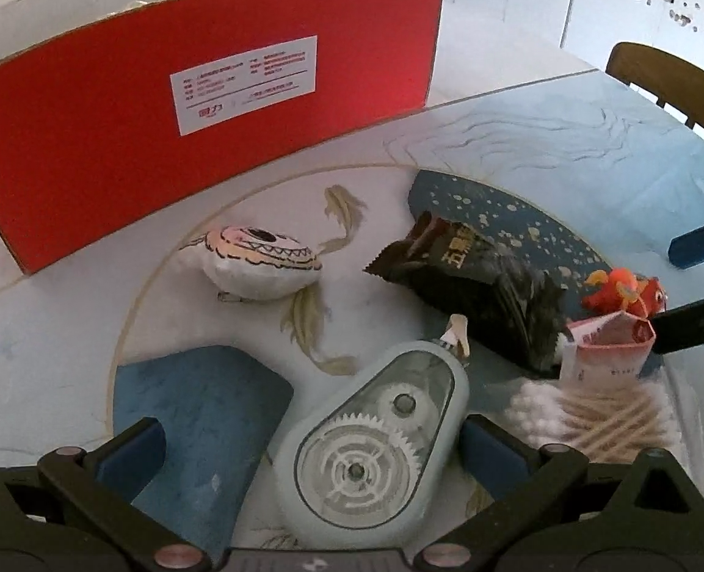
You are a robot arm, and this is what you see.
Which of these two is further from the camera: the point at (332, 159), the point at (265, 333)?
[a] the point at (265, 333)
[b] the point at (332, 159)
b
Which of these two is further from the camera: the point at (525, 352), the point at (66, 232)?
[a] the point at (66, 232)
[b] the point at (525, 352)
a
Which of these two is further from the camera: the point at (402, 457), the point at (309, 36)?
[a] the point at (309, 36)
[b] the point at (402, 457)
a
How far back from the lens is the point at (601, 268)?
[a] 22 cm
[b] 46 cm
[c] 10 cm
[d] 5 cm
a
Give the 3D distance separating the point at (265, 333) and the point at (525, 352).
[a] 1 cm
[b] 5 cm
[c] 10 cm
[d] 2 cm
c
